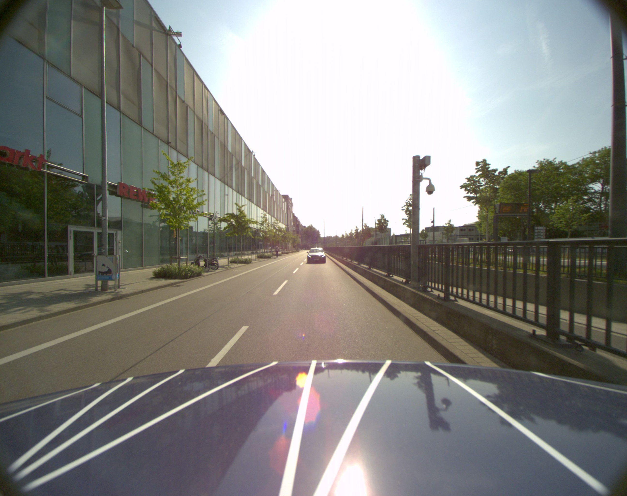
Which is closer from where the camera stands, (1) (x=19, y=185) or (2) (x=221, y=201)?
(1) (x=19, y=185)

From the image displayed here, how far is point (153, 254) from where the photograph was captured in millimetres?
14993

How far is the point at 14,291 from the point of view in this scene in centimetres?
790

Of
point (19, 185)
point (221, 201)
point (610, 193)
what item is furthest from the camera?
point (221, 201)

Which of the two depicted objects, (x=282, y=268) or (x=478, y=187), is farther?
(x=282, y=268)

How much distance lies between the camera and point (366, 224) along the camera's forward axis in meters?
41.9

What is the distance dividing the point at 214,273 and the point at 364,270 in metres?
9.82

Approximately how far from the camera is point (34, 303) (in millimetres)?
6526

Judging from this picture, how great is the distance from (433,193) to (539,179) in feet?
194

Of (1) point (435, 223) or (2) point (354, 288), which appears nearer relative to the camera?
(2) point (354, 288)

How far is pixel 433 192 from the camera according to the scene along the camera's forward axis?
503cm

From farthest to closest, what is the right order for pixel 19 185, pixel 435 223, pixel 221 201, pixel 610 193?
pixel 435 223 > pixel 221 201 > pixel 19 185 > pixel 610 193

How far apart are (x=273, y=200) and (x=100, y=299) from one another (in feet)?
165

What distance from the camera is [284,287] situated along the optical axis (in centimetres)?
927

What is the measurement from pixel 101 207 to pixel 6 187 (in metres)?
9.13

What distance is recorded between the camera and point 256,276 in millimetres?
12877

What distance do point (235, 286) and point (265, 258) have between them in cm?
2146

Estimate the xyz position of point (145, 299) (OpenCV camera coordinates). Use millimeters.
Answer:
(-5910, 1720, 7682)

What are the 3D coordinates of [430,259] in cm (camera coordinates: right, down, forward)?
(232, 17, 441)

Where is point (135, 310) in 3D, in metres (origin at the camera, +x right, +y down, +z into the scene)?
(-5.15, 1.72, 6.33)

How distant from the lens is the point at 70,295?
7.66 meters

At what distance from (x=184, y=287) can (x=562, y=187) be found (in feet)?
209

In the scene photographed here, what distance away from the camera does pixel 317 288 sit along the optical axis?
8707 millimetres
